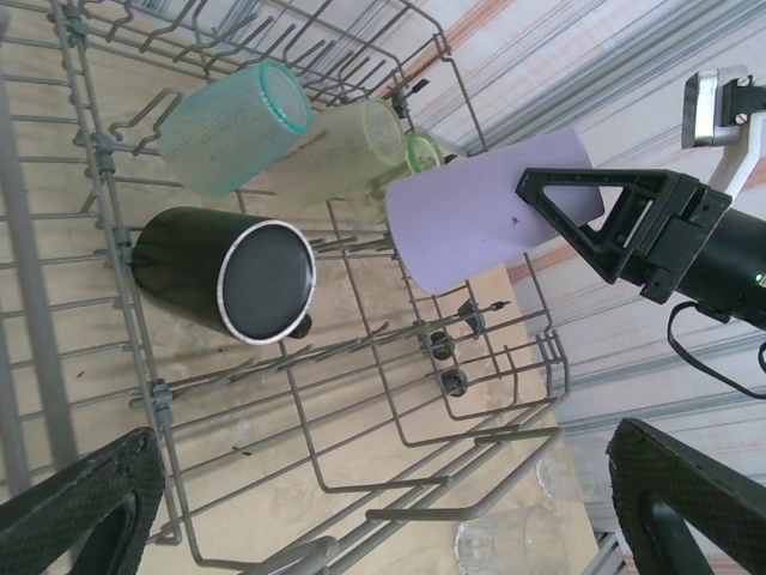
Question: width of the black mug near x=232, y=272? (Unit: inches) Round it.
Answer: The span of the black mug near x=232, y=272 from edge to edge is 3in.

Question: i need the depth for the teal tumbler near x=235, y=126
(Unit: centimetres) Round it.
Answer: The teal tumbler near x=235, y=126 lies at roughly 32cm from the camera.

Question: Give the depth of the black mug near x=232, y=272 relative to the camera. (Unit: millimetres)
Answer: The z-distance from the camera to the black mug near x=232, y=272 is 268mm.

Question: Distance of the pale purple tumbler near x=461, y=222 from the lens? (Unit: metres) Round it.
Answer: Measured from the camera, the pale purple tumbler near x=461, y=222 is 0.30m away.

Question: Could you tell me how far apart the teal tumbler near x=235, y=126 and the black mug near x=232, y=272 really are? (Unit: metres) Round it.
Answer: The actual distance between the teal tumbler near x=235, y=126 and the black mug near x=232, y=272 is close to 0.12m.

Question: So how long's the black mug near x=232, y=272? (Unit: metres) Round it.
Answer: Taking its longest dimension, the black mug near x=232, y=272 measures about 0.12m.

